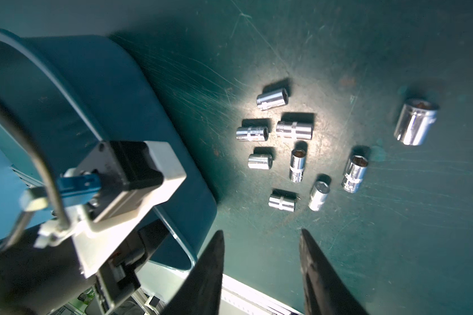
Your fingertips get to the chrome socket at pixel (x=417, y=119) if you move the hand 8.6 centimetres right, 5.2 centimetres up and 3.4 centimetres forward.
